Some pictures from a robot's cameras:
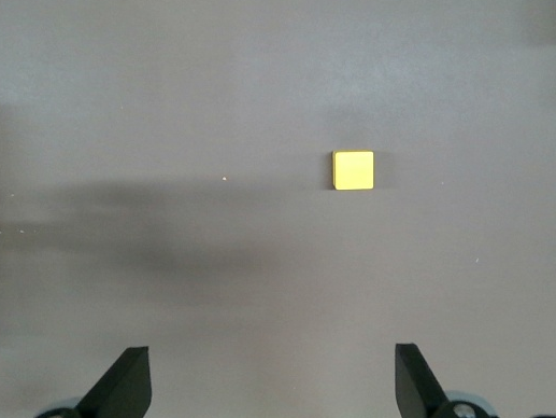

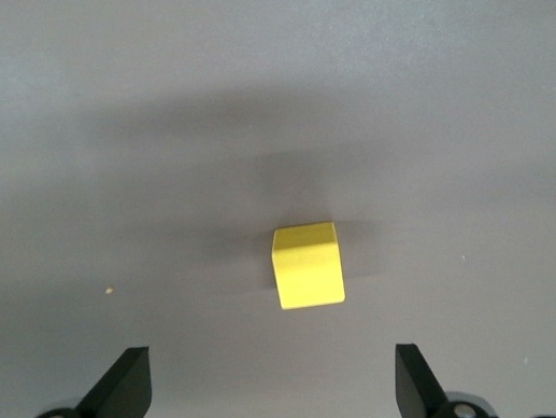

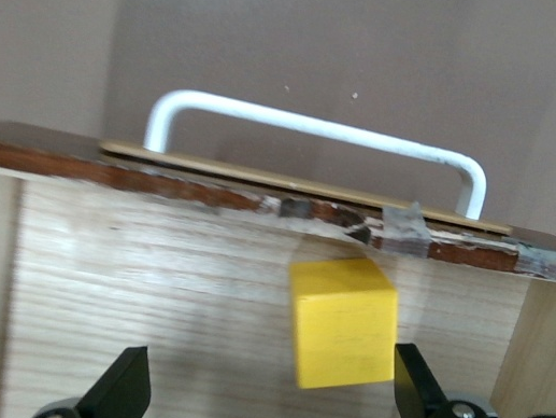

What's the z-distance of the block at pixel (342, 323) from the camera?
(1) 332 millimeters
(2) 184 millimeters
2

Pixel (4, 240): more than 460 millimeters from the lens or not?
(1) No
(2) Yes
1

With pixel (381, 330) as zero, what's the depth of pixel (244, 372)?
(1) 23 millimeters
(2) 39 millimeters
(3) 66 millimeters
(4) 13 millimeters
3

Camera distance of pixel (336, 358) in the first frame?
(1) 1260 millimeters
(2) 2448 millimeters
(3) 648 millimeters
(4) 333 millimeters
3

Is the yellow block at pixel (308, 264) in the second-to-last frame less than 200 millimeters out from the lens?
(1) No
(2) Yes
1

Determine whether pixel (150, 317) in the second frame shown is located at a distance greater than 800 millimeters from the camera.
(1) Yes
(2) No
2

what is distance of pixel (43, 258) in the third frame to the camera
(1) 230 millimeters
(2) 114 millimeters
1

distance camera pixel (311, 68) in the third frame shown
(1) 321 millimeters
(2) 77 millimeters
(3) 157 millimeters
1

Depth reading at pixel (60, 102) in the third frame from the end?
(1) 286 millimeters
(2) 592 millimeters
2

